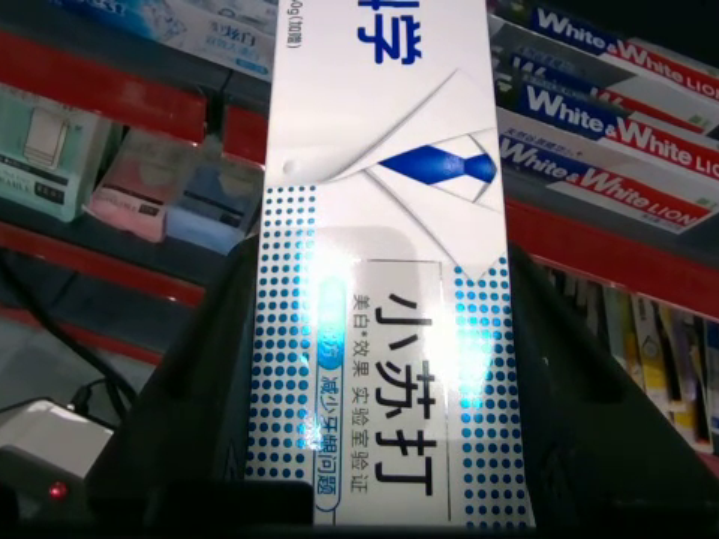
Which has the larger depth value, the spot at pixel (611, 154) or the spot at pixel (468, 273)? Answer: the spot at pixel (611, 154)
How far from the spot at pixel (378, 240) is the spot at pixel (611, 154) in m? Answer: 0.280 meters
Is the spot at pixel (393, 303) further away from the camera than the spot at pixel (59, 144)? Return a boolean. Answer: false
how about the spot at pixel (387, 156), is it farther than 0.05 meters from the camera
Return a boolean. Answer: true
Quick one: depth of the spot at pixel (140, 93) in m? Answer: 0.341 meters
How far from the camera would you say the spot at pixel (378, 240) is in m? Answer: 0.107 meters
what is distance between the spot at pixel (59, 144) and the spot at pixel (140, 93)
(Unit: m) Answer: 0.434 meters
